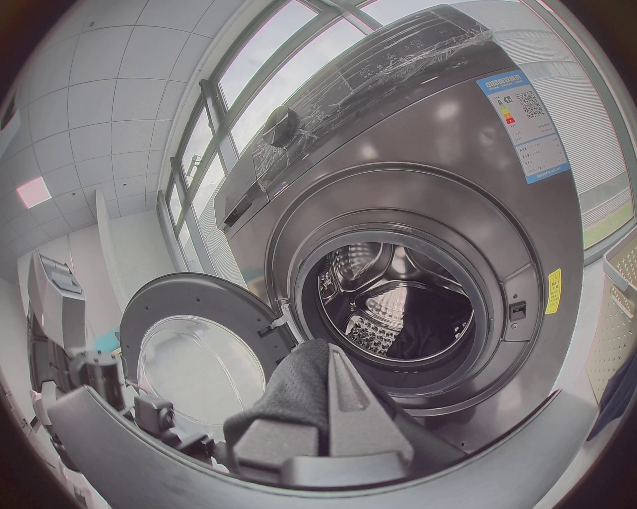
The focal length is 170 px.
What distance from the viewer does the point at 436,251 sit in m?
0.164

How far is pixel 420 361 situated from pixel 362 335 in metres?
0.255

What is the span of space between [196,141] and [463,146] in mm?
2711

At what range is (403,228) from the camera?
7.06 inches

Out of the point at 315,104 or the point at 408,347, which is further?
the point at 408,347

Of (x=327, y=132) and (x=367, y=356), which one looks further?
(x=367, y=356)

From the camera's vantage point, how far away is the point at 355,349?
368 mm

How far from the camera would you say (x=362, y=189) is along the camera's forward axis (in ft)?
0.631

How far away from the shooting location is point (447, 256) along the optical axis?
0.522 feet

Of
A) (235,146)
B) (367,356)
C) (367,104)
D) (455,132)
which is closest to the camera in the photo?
(455,132)

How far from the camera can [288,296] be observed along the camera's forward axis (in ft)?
1.118

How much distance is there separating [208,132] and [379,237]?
89.30 inches

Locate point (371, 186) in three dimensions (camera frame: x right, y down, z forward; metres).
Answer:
(0.059, -0.077, 0.185)

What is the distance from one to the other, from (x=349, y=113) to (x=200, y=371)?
1.484 ft

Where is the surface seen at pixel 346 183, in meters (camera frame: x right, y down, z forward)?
(0.033, -0.085, 0.199)

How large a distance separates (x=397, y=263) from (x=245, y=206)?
16.54 inches

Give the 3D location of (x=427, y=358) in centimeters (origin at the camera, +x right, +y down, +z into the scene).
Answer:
(21.9, 21.1, 27.8)

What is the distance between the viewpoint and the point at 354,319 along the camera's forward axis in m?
0.587

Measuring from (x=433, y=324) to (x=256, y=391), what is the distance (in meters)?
0.430

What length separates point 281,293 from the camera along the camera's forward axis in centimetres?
35.2

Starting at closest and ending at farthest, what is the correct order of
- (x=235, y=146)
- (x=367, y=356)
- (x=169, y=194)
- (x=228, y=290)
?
(x=228, y=290) → (x=367, y=356) → (x=235, y=146) → (x=169, y=194)

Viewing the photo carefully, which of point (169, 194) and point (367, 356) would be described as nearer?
point (367, 356)

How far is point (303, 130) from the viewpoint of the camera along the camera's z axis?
191mm
